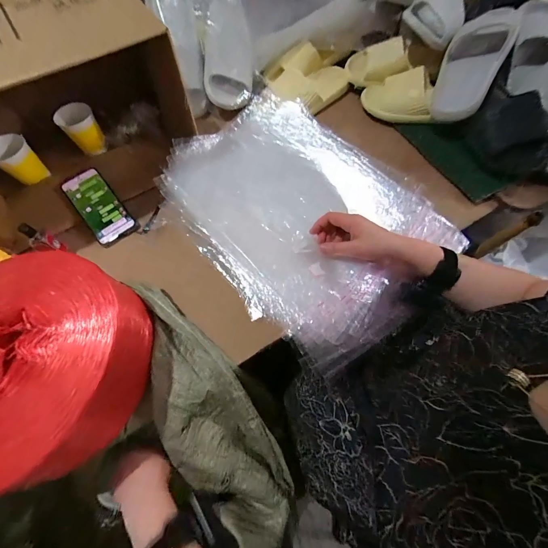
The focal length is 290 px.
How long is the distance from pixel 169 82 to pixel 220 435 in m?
0.60

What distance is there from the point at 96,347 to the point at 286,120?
1.807 ft

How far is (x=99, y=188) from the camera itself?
0.57 meters

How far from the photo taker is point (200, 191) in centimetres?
52.8

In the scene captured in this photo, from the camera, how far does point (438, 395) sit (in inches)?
9.81

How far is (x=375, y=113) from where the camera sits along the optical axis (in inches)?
27.61

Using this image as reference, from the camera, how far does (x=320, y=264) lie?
0.49 metres

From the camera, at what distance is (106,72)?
0.52 m

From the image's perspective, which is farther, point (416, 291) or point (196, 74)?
point (196, 74)

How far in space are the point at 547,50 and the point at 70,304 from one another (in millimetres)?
1049

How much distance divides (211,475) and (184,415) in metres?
0.10

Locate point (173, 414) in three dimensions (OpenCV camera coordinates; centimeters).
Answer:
(-14.5, 20.2, 41.6)

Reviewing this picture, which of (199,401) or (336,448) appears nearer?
(199,401)

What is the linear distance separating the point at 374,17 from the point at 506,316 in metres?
0.86

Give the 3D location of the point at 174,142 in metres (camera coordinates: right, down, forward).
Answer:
(-0.197, -0.260, 0.570)

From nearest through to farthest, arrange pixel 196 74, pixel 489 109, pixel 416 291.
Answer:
pixel 416 291 < pixel 489 109 < pixel 196 74

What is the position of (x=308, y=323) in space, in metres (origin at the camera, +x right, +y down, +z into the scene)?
(0.051, 0.073, 0.429)

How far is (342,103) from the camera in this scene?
71.1 cm

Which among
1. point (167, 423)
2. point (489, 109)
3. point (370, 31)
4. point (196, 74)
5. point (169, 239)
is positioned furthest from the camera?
point (370, 31)

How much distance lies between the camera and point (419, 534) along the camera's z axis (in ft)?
0.63

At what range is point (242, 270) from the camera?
47.2cm

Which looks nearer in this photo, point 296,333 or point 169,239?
point 296,333

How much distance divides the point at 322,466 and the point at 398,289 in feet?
1.07
